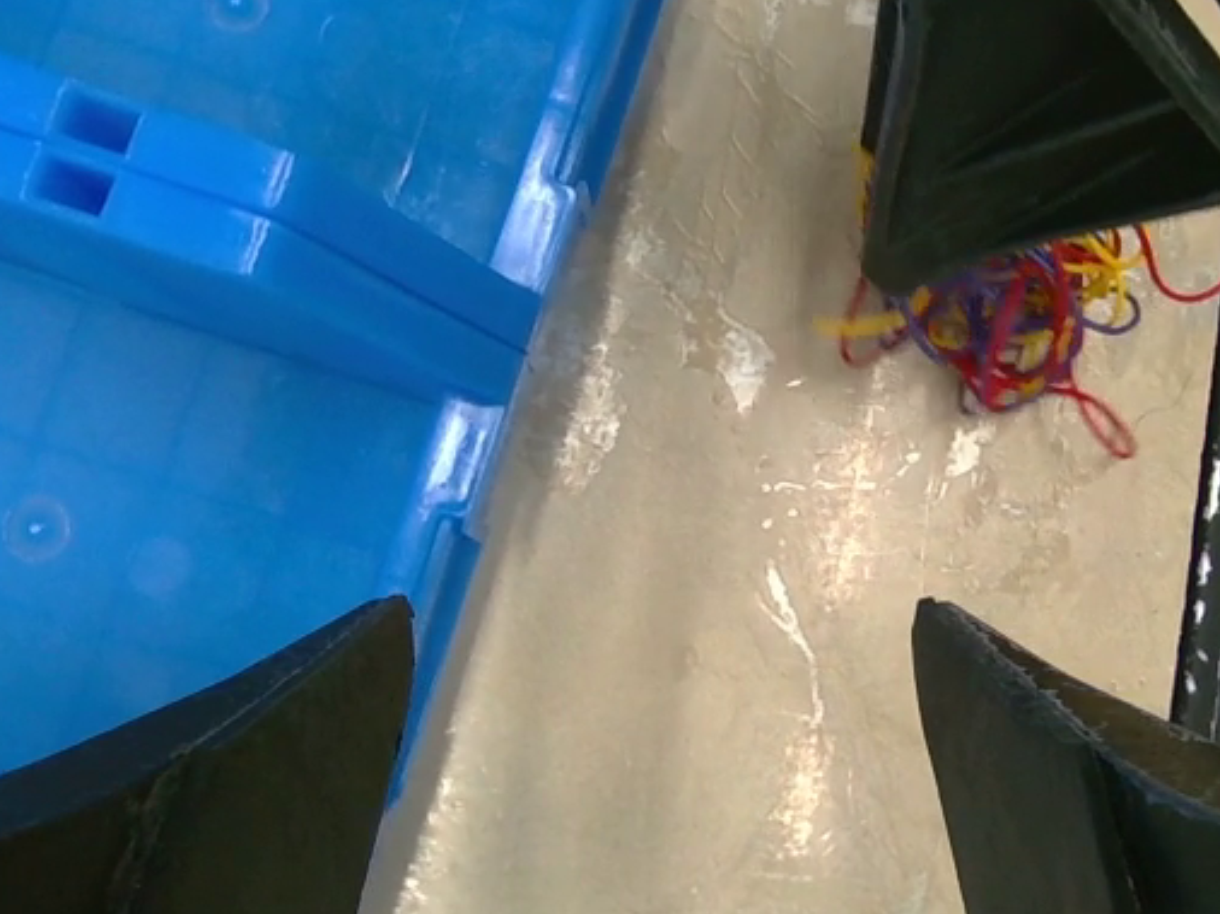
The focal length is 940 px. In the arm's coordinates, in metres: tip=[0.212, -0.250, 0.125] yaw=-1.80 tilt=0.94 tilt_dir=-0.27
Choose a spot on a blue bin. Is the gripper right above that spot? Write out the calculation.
Blue bin: at (157, 201)
Where the gripper would land: (654, 594)
Gap right in the picture ≈ -0.080 m
Gap up in the picture ≈ 0.066 m
Picture right, in the arm's axes = (cos(yaw), sin(yaw)) = (cos(-1.80), sin(-1.80)) = (-0.227, -0.974)
Picture up, in the arm's axes = (-sin(yaw), cos(yaw)) = (0.974, -0.227)
Move = gap right · picture right + gap up · picture up = -0.080 · (-0.227, -0.974) + 0.066 · (0.974, -0.227) = (0.082, 0.063) m
Target = tip + move = (0.212, -0.250) + (0.082, 0.063) = (0.294, -0.187) m
Length of the move = √(0.082² + 0.063²) = 0.103 m
Lined up (within 0.02 m)? 0.103 ≥ 0.02, so no
